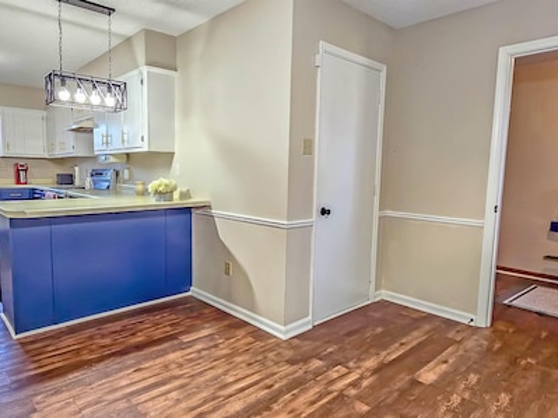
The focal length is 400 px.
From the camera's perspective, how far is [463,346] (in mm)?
2816

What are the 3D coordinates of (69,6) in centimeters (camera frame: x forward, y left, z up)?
(287, 162, 157)

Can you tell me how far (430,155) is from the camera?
338cm

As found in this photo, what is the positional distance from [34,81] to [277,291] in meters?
5.01

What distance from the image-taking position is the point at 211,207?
131 inches

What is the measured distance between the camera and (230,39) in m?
3.01

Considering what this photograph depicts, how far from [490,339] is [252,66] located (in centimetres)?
254

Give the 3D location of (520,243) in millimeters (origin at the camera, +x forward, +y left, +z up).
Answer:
(4797, -2649, -390)

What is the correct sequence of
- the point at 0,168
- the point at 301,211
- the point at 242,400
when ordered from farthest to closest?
1. the point at 0,168
2. the point at 301,211
3. the point at 242,400

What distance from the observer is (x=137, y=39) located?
11.4ft

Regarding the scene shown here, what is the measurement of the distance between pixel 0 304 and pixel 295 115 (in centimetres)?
277

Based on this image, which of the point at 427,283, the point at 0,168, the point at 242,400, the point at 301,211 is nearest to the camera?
the point at 242,400

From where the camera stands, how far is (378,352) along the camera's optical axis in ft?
8.62

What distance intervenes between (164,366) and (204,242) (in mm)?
1321

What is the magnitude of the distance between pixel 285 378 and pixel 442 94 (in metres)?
2.44

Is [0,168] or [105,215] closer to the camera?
[105,215]

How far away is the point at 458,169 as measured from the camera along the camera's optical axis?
3.24 m

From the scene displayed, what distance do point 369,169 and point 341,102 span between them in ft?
2.20

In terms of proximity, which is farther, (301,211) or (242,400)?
(301,211)

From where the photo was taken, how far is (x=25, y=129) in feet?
18.5

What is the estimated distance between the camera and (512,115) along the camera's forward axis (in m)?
4.74

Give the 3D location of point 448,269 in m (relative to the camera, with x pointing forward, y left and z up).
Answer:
(3.36, -1.32, -0.48)

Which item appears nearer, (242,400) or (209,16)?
(242,400)
